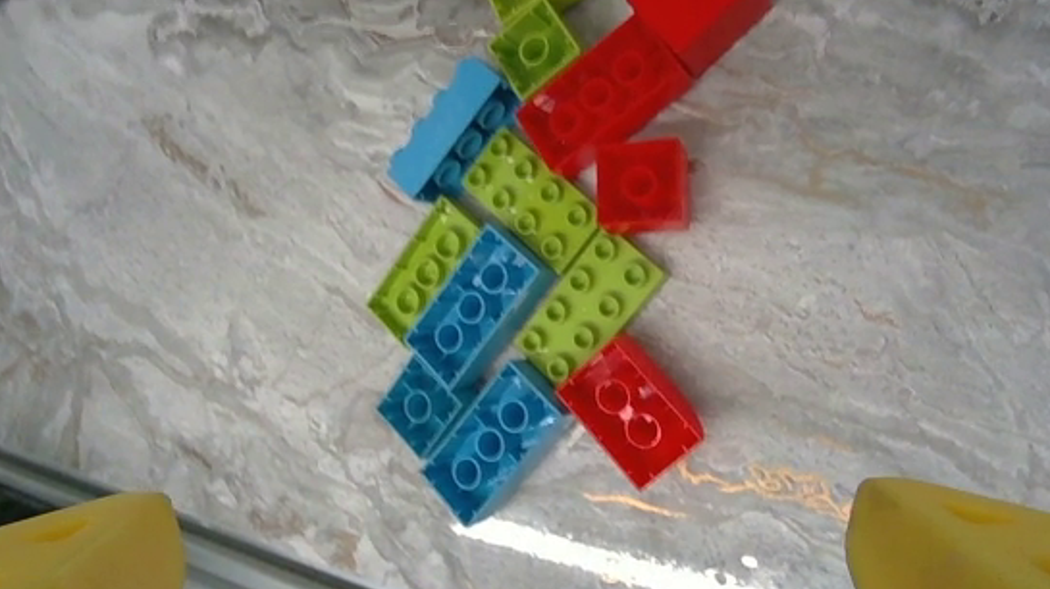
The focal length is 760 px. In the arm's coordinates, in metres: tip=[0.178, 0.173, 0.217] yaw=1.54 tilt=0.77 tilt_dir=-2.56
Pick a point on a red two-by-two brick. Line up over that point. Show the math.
Red two-by-two brick: pixel (621, 391)
Going straight down, the gripper lands at: (790, 413)
Offset right in the picture ≈ -0.054 m
Offset up in the picture ≈ 0.009 m
Picture right, in the arm's axes = (cos(yaw), sin(yaw)) = (cos(1.54), sin(1.54)) = (0.031, 1.000)
Picture up, in the arm's axes = (-sin(yaw), cos(yaw)) = (-1.000, 0.031)
Move = offset right · picture right + offset up · picture up = -0.054 · (0.031, 1.000) + 0.009 · (-1.000, 0.031) = (-0.011, -0.054) m
Goal = tip + move = (0.178, 0.173) + (-0.011, -0.054) = (0.167, 0.119) m
Length of the move = √((-0.011)² + (-0.054)²) = 0.055 m
Lined up already (within 0.02 m)? 0.055 ≥ 0.02, so no
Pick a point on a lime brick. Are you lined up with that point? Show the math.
Lime brick: pixel (509, 179)
Going straight down, the gripper lands at: (790, 413)
Offset right in the picture ≈ -0.104 m
Offset up in the picture ≈ 0.098 m
Picture right, in the arm's axes = (cos(yaw), sin(yaw)) = (cos(1.54), sin(1.54)) = (0.031, 1.000)
Picture up, in the arm's axes = (-sin(yaw), cos(yaw)) = (-1.000, 0.031)
Move = offset right · picture right + offset up · picture up = -0.104 · (0.031, 1.000) + 0.098 · (-1.000, 0.031) = (-0.101, -0.101) m
Goal = tip + move = (0.178, 0.173) + (-0.101, -0.101) = (0.077, 0.072) m
Length of the move = √((-0.101)² + (-0.101)²) = 0.143 m
Lined up (within 0.02 m)? 0.143 ≥ 0.02, so no
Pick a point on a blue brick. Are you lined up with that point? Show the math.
Blue brick: pixel (517, 420)
Going straight down, the gripper lands at: (790, 413)
Offset right in the picture ≈ -0.102 m
Offset up in the picture ≈ -0.002 m
Picture right, in the arm's axes = (cos(yaw), sin(yaw)) = (cos(1.54), sin(1.54)) = (0.031, 1.000)
Picture up, in the arm's axes = (-sin(yaw), cos(yaw)) = (-1.000, 0.031)
Move = offset right · picture right + offset up · picture up = -0.102 · (0.031, 1.000) + (-0.002) · (-1.000, 0.031) = (-0.001, -0.102) m
Goal = tip + move = (0.178, 0.173) + (-0.001, -0.102) = (0.177, 0.071) m
Length of the move = √((-0.001)² + (-0.102)²) = 0.102 m
Lined up (within 0.02 m)? 0.102 ≥ 0.02, so no
